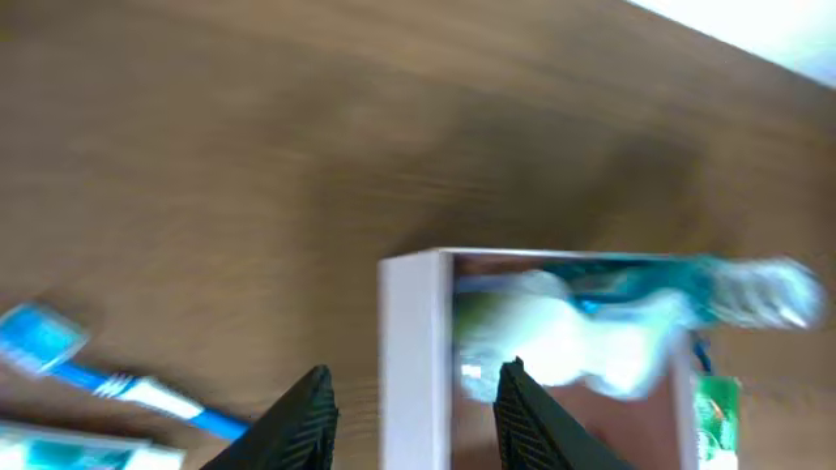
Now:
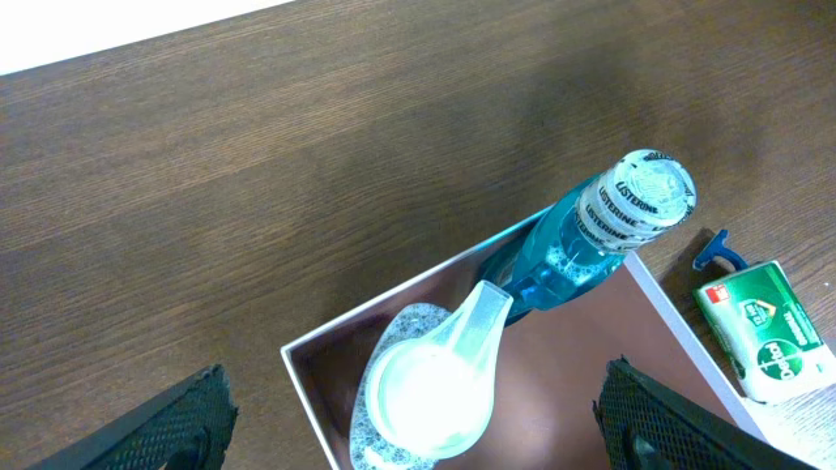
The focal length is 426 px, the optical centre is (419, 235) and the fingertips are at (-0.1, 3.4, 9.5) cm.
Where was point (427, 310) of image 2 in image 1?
[556, 282]
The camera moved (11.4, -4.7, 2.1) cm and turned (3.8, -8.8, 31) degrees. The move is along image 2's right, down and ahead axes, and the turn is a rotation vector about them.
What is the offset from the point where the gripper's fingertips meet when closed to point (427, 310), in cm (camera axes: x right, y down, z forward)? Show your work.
Same point in image 1: (556, 282)
Lens distortion: small
Corrected for the turn = (556, 282) rotated by (-3.8, 8.8, -31) degrees = (643, 212)
Parallax in x = 643 − 427 = 216 px
Pixels from centre = 643 − 419 = 224 px
Depth = (focal length × move right − pixels from centre × move ahead) / parallax = (426 × 11.4 − 224 × 2.1) / 216 = (4856.4 − 470.4) / 216 = 4386 / 216 = 20.3 cm
Right of the camera = (x − centre x) × depth / focal length = (427 − 419) × 20.3 / 426 = 0.4 cm
Down from the camera = (y − centre y) × depth / focal length = (310 − 235) × 20.3 / 426 = 3.6 cm
Offset = (right, down, depth) − fingertips = (0.4, 3.6, 20.3) − (-0.1, 3.4, 9.5) = (0.5, 0.2, 10.8) cm
Between the fingers? no
